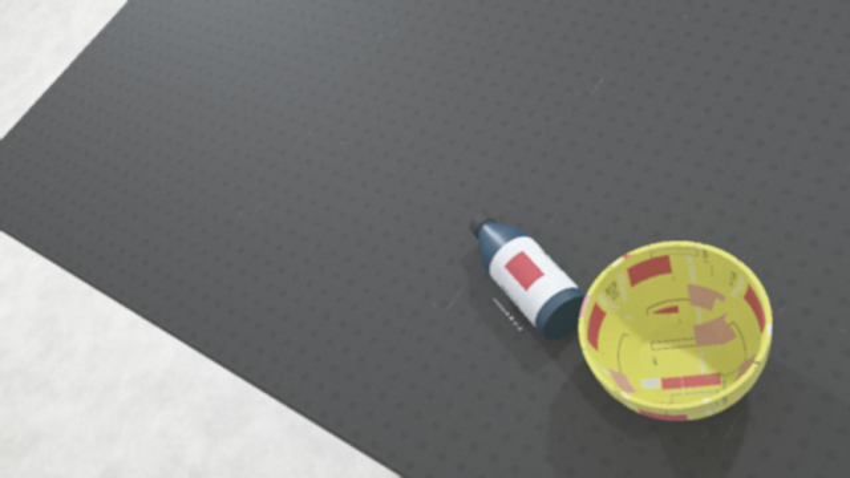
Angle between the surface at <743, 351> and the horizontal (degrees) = 50 deg
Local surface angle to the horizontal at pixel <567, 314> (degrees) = 90 deg
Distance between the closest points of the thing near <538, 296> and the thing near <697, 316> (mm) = 30 mm
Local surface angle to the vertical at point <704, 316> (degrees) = 46 deg
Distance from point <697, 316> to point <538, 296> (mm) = 163 mm
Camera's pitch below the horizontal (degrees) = 52 deg
